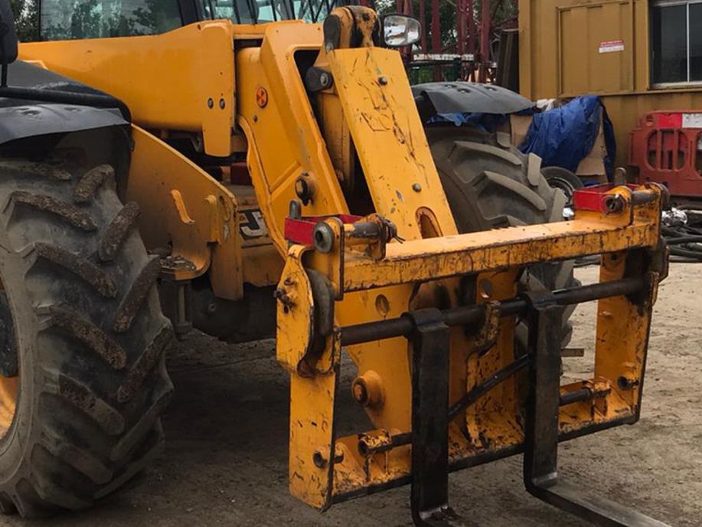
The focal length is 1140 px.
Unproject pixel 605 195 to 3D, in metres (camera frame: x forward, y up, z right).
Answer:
(3.72, 0.22, 0.82)

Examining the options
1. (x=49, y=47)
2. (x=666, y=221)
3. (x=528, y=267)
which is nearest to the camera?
(x=528, y=267)

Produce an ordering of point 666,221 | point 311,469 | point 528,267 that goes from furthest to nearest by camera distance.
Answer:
point 666,221 → point 528,267 → point 311,469

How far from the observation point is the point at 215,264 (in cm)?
411

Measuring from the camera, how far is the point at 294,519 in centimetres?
388

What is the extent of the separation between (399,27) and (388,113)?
0.53m

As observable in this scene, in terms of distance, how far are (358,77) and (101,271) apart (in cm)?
106

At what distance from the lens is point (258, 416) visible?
5.09 metres

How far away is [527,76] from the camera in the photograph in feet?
44.4

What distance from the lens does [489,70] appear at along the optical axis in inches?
534

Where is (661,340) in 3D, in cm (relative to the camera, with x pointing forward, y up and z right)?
(648, -43, 173)

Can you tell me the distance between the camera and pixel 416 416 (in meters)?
3.32

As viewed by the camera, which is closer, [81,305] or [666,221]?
[81,305]

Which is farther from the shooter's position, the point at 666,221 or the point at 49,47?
the point at 666,221

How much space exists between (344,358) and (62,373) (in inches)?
80.7

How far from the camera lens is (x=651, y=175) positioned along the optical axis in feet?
40.2

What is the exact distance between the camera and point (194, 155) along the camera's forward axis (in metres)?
4.35

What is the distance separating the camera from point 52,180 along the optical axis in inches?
148

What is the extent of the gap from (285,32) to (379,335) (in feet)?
4.14

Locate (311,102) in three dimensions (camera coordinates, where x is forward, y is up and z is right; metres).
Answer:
(3.82, 0.54, -0.13)

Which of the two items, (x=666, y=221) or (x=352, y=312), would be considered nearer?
(x=352, y=312)

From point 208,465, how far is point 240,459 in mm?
135

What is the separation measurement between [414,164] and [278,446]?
1.49 metres
